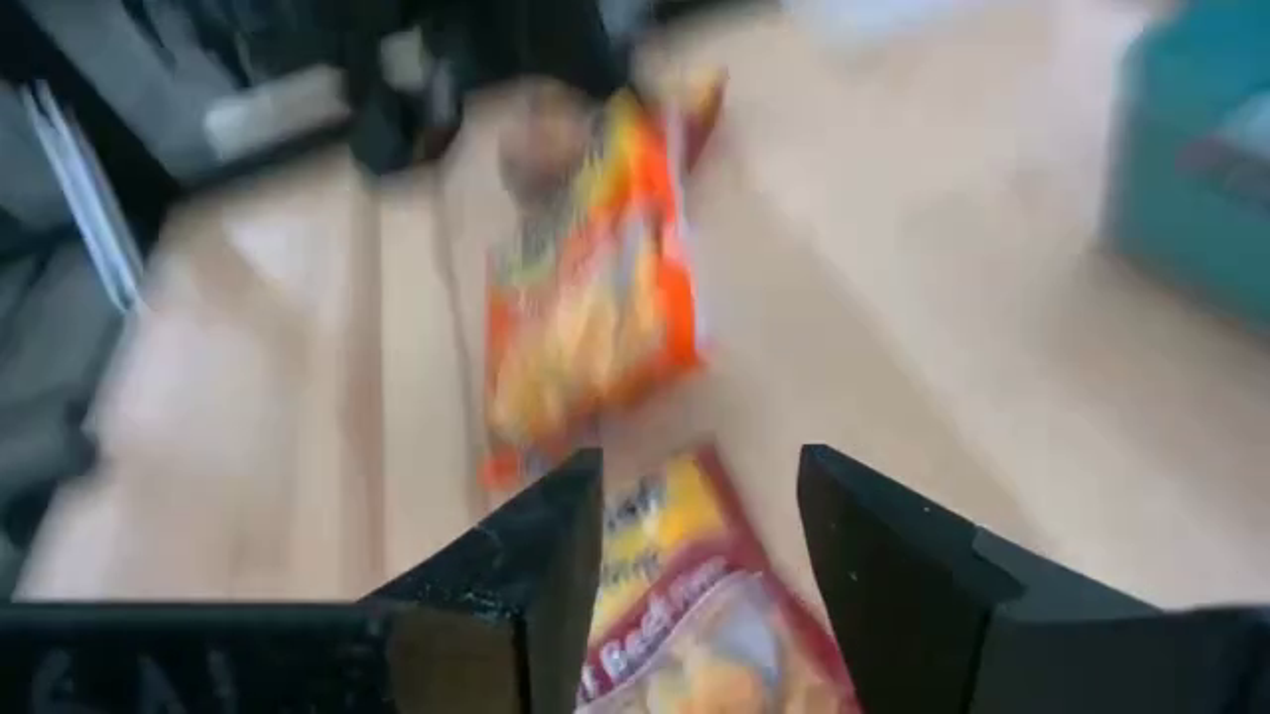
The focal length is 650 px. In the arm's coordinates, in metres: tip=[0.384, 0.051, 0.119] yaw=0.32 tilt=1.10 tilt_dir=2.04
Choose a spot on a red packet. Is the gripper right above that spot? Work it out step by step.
Red packet: at (693, 625)
Spot straight below the gripper: (783, 676)
Gap right in the image: about -0.024 m
Gap up in the image: about 0.012 m
Image right, in the arm's axes = (cos(yaw), sin(yaw)) = (cos(0.32), sin(0.32)) = (0.949, 0.315)
Image up, in the arm's axes = (-sin(yaw), cos(yaw)) = (-0.315, 0.949)
Move = gap right * image right + gap up * image up = -0.024 * (0.949, 0.315) + 0.012 * (-0.315, 0.949) = (-0.027, 0.004) m
New position = tip + move = (0.384, 0.051) + (-0.027, 0.004) = (0.357, 0.055) m
Distance to move = sqrt((-0.027)^2 + 0.004^2) = 0.027 m
Lined up (within 0.02 m)? 0.027 >= 0.02, so no
